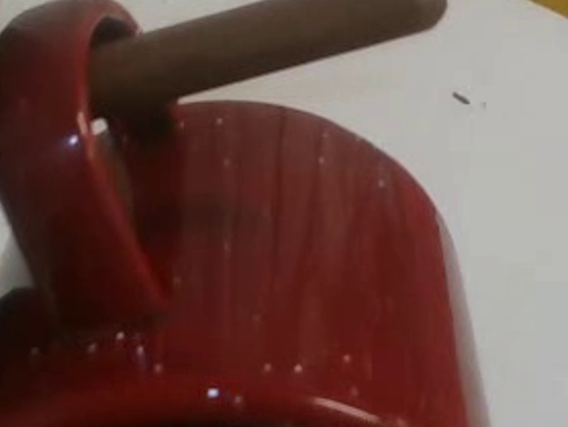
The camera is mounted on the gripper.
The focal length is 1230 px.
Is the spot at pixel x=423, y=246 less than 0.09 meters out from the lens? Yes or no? No.
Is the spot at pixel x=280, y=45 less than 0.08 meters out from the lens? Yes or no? No.
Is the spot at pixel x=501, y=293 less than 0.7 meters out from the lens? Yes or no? Yes.
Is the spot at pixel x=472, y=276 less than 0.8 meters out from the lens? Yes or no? Yes.
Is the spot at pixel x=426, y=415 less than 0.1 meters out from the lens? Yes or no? No.
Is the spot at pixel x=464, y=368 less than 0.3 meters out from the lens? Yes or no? Yes.
